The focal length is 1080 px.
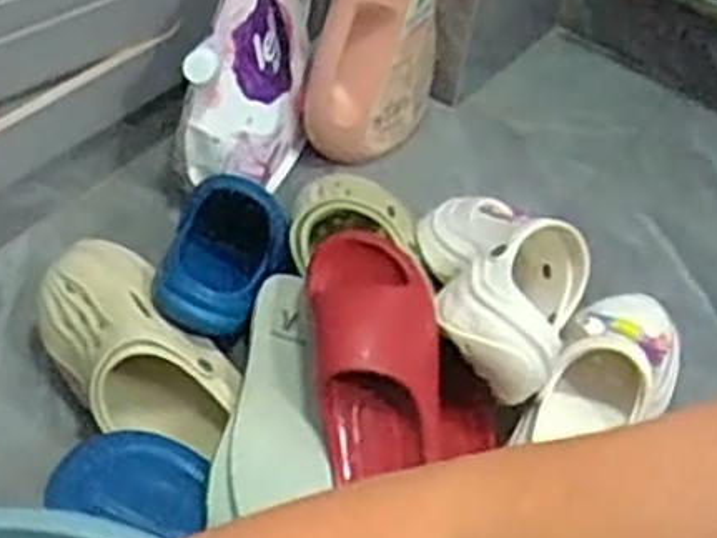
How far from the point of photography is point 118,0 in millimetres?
1102

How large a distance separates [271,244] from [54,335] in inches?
8.45

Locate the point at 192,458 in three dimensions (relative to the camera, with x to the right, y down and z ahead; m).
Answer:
(-0.128, 0.146, 0.834)

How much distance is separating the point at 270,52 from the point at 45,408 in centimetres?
43.6

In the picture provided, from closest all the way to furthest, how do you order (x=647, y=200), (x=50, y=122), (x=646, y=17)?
(x=50, y=122), (x=647, y=200), (x=646, y=17)

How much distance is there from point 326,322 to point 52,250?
377 millimetres

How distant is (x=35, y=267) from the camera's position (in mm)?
1100

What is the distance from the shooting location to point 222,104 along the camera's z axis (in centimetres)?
109.3

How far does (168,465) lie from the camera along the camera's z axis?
820mm

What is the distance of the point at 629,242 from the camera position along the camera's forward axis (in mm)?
1224

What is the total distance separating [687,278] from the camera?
3.981ft

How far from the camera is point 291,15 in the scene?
1208 millimetres

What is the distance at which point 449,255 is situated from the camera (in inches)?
39.39

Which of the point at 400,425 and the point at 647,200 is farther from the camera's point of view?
the point at 647,200

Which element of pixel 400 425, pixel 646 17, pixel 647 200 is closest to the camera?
pixel 400 425

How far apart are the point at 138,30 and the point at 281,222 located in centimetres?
28.8

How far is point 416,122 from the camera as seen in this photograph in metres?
1.259

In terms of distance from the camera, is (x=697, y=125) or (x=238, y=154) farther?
(x=697, y=125)

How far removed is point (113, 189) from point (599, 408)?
555 mm

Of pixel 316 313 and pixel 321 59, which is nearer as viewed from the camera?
pixel 316 313

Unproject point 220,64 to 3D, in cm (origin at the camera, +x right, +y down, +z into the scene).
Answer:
(-13.5, -20.0, 104.8)

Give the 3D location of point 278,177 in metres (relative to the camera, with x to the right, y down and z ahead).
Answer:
(-0.089, -0.102, 1.202)

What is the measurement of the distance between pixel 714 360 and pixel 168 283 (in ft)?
1.868
